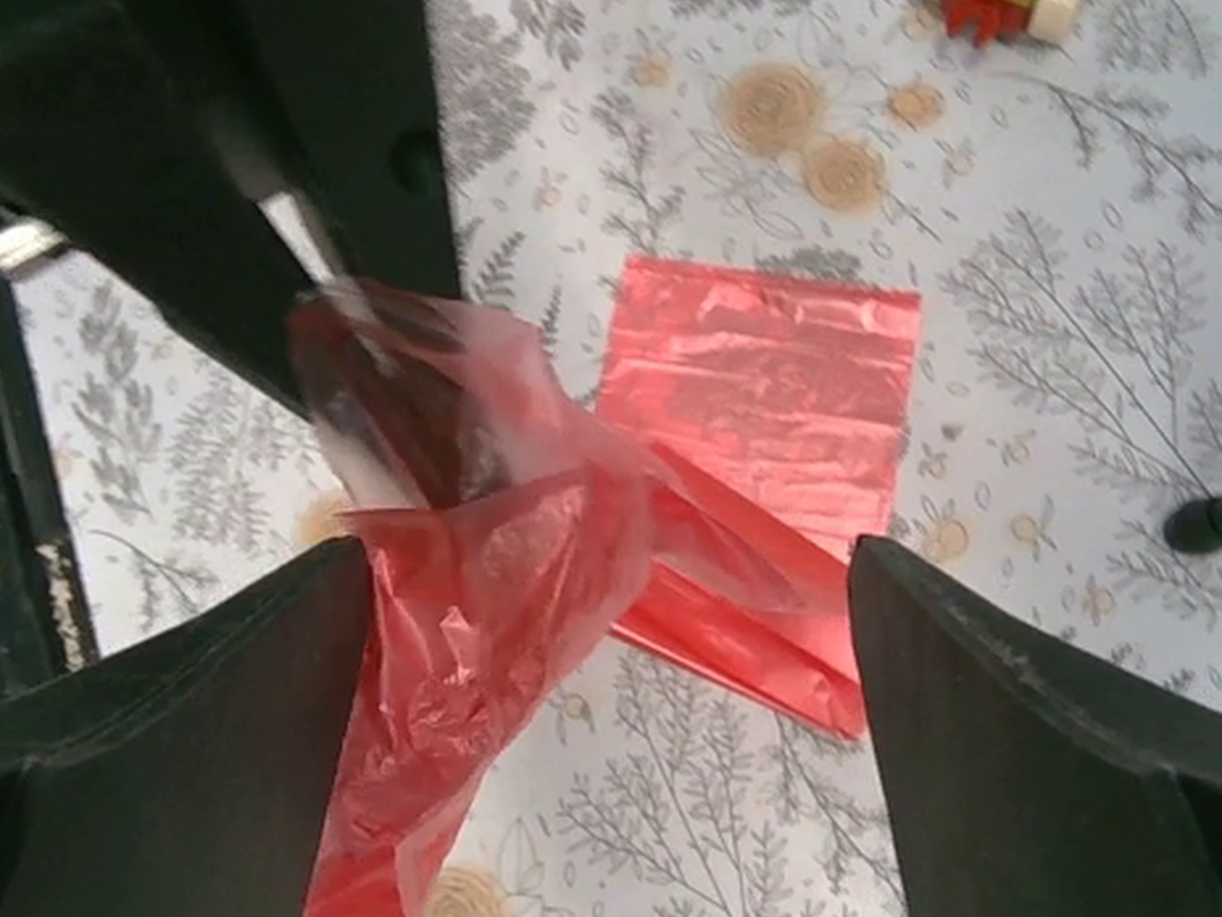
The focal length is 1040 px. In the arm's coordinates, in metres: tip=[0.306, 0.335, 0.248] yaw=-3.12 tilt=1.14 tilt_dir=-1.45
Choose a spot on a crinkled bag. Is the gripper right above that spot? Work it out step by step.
Crinkled bag: at (520, 523)
Spot straight below the gripper: (622, 570)
Error right in the picture ~ -0.013 m
Error up in the picture ~ 0.006 m
Picture right, in the arm's axes = (cos(yaw), sin(yaw)) = (cos(-3.12), sin(-3.12)) = (-1.000, -0.022)
Picture up, in the arm's axes = (-sin(yaw), cos(yaw)) = (0.022, -1.000)
Move = error right * picture right + error up * picture up = -0.013 * (-1.000, -0.022) + 0.006 * (0.022, -1.000) = (0.013, -0.006) m
New position = tip + move = (0.306, 0.335) + (0.013, -0.006) = (0.319, 0.329) m
Distance to move = sqrt(0.013**2 + (-0.006)**2) = 0.014 m
Lined up (within 0.02 m)? 0.014 < 0.02, so yes
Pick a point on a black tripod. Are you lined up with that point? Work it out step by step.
Black tripod: at (1204, 523)
Spot straight below the gripper: (622, 570)
Error right in the picture ~ 0.148 m
Error up in the picture ~ 0.036 m
Picture right, in the arm's axes = (cos(yaw), sin(yaw)) = (cos(-3.12), sin(-3.12)) = (-1.000, -0.022)
Picture up, in the arm's axes = (-sin(yaw), cos(yaw)) = (0.022, -1.000)
Move = error right * picture right + error up * picture up = 0.148 * (-1.000, -0.022) + 0.036 * (0.022, -1.000) = (-0.147, -0.039) m
New position = tip + move = (0.306, 0.335) + (-0.147, -0.039) = (0.159, 0.296) m
Distance to move = sqrt((-0.147)**2 + (-0.039)**2) = 0.152 m
Lined up (within 0.02 m)? 0.152 >= 0.02, so no
